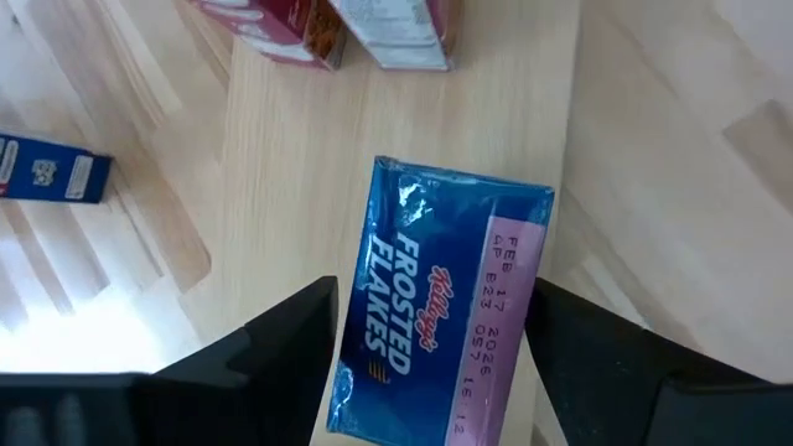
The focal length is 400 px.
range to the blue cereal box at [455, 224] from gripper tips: 3 cm
